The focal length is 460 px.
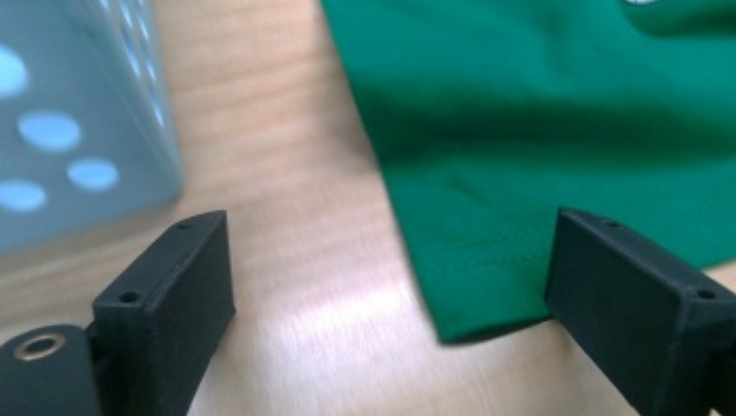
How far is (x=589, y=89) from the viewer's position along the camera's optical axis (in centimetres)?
13.5

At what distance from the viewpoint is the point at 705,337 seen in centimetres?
6.4

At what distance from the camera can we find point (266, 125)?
129 millimetres

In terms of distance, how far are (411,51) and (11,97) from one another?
10.3 cm

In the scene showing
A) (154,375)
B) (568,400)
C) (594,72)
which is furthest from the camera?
(594,72)

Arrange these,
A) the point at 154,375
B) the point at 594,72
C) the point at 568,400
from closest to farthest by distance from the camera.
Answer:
the point at 154,375 < the point at 568,400 < the point at 594,72

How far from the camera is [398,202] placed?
0.117 meters

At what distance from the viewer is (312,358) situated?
9.9 centimetres

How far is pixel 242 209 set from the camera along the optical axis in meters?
0.116

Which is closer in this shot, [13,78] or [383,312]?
[13,78]

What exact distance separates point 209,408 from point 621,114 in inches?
5.08

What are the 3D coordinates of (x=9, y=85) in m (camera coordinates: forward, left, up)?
(0.067, 0.056, 0.019)

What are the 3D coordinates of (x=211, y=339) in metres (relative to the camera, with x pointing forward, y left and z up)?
(0.079, 0.028, -0.023)

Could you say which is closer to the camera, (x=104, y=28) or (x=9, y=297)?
(x=104, y=28)

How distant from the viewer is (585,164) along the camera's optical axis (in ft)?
0.414

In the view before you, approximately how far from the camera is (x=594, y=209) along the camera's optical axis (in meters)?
0.104

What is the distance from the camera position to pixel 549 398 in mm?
98

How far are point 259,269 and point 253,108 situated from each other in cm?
5.0

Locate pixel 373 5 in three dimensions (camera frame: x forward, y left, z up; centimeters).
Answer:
(14.9, -0.1, 6.6)

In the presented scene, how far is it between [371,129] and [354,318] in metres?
0.053

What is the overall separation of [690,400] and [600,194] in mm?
52

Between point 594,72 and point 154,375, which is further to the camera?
point 594,72

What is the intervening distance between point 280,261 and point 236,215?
0.017m
